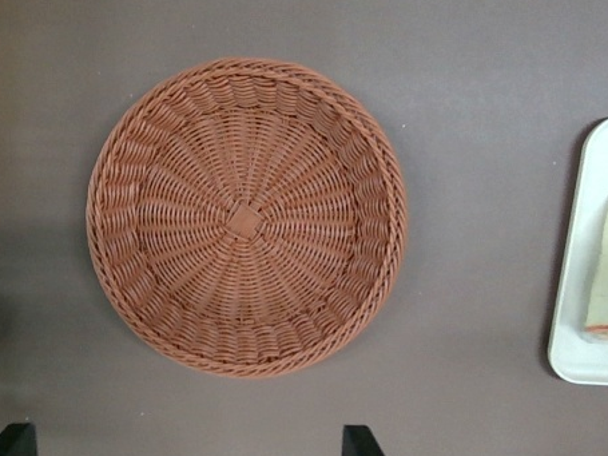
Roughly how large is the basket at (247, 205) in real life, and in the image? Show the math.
Real size ≈ 29.1 cm
Opposite edges: (87, 217), (405, 217)
Apparent size = 405 - 87 = 318 px
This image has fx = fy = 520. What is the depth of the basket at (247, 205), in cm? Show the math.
Distance from the camera = focal length · real size / apparent size = 520 · 29.1 / 318 = 47.6 cm
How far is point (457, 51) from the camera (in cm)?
48.2
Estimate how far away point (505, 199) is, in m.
0.506
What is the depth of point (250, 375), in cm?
50.1
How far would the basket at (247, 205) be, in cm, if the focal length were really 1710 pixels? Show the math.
Distance from the camera = focal length · real size / apparent size = 1710 · 29.1 / 318 = 156.5 cm
